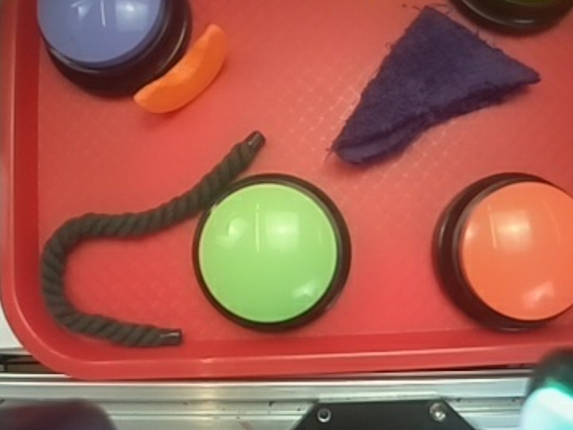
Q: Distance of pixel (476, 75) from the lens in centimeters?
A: 28.8
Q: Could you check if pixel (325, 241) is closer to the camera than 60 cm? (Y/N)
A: Y
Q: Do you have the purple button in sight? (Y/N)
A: Y
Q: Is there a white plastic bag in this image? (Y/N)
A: N
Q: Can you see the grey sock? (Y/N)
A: N
